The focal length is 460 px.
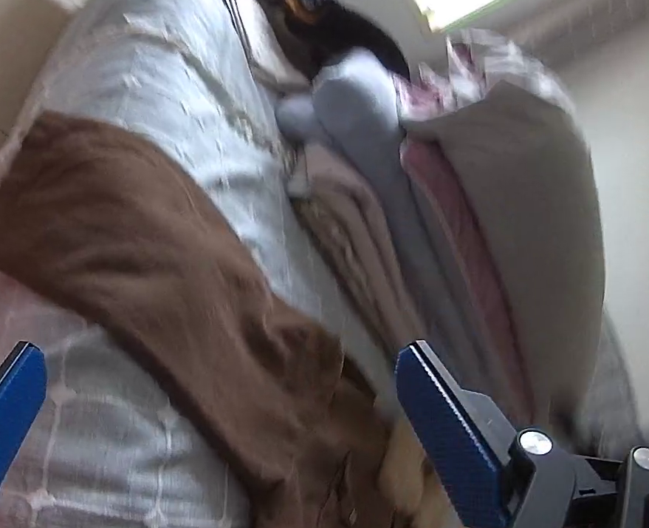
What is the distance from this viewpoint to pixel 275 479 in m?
0.34

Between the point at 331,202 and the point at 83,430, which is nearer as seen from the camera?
the point at 83,430

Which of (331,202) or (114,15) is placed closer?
(114,15)

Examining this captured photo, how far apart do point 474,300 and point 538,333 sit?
0.17 meters

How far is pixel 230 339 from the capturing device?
0.36 meters

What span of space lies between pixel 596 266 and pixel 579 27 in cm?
265.3

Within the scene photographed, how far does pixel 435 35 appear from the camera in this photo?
252.1 centimetres

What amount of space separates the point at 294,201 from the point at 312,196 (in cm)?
2.9

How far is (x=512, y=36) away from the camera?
2.57m

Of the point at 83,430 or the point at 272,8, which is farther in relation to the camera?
the point at 272,8

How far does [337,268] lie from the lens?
733 millimetres

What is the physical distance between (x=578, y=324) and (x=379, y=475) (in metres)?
0.49

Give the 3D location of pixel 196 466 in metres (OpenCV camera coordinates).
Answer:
(-0.083, 0.145, 0.292)

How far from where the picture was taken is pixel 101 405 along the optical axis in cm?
24.6

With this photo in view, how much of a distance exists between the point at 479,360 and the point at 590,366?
0.887ft

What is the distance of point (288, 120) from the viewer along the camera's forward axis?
0.78 m

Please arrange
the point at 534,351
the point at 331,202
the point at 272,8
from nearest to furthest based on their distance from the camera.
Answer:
the point at 331,202, the point at 534,351, the point at 272,8

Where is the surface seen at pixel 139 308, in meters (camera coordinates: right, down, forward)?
(-0.124, 0.032, 0.291)

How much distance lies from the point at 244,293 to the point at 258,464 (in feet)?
0.51

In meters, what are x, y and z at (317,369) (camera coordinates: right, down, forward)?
(-0.004, 0.107, 0.460)

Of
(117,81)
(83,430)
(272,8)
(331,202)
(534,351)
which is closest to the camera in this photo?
(83,430)

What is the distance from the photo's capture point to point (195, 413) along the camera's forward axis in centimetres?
30.1

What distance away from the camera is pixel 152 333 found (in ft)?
0.95
